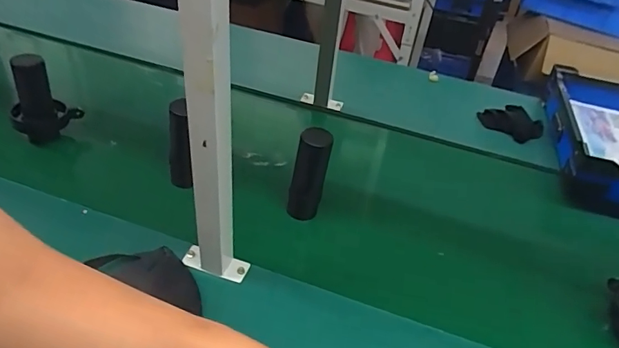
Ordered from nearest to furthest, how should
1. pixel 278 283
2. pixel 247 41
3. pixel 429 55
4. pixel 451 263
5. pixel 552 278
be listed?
pixel 278 283
pixel 552 278
pixel 451 263
pixel 247 41
pixel 429 55

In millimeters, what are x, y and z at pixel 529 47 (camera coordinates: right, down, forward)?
(1154, -666, 2408)

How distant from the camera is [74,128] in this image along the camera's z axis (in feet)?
3.23

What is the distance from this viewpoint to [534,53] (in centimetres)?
236.8

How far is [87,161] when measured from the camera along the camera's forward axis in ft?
3.19

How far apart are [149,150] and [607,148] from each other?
1.08 meters

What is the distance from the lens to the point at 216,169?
557 millimetres

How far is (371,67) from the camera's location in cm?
134.4

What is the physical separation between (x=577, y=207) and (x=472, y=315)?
0.35 m

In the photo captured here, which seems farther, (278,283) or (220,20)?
(278,283)

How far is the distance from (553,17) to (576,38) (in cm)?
21.2

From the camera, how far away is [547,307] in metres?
0.78

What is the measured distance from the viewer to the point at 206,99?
490mm

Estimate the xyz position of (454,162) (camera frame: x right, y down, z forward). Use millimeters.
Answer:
(335, -26, 1057)

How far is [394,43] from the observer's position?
1815 millimetres

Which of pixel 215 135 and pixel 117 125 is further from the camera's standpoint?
pixel 117 125

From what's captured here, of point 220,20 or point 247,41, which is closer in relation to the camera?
point 220,20

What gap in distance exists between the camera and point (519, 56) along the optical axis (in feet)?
8.03

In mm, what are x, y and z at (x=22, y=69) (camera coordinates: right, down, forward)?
(-512, -187, 819)

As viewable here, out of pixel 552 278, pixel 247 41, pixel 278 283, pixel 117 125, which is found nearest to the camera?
pixel 278 283

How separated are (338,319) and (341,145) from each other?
22.23 inches

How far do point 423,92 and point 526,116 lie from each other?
29.6cm

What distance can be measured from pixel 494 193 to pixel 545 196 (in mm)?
102
